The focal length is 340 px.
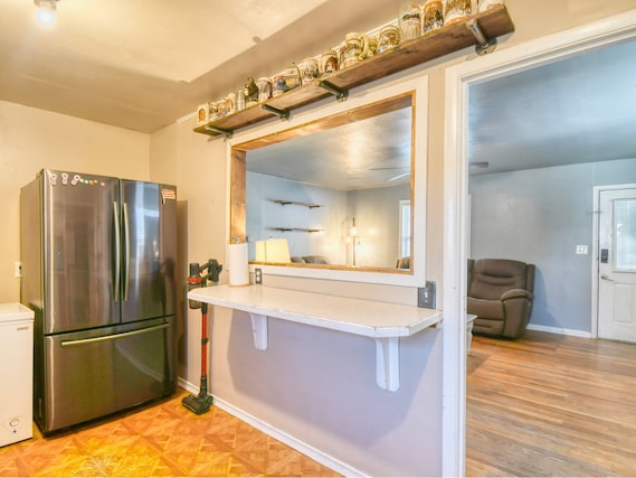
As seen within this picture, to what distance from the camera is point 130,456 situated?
76.9 inches

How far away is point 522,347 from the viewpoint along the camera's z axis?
4426mm

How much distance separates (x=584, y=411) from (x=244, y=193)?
3133mm

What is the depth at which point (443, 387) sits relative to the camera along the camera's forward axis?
1.53 meters

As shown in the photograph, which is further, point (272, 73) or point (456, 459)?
point (272, 73)

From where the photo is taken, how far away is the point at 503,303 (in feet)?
15.4

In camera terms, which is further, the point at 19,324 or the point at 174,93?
the point at 174,93

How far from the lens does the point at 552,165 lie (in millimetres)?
5089

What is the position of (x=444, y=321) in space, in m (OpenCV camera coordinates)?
(0.56, 0.37, 1.53)

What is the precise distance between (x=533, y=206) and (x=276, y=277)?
15.7 ft

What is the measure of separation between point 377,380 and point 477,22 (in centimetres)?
155

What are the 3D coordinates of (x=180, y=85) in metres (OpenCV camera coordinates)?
(-0.97, -1.07, 2.33)

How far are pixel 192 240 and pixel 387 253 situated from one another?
3950 mm

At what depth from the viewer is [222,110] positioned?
2.32m

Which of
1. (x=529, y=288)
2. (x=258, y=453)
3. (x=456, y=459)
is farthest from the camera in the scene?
(x=529, y=288)

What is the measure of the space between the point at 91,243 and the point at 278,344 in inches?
56.4

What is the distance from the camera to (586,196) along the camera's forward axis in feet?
16.4

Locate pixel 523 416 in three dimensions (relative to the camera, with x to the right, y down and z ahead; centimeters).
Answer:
(154, 134, 263)

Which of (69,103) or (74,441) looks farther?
(69,103)

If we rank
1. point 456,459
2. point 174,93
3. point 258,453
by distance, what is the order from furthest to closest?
point 174,93
point 258,453
point 456,459

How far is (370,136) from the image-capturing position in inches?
139

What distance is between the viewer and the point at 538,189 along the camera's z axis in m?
5.32

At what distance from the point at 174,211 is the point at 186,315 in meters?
0.92
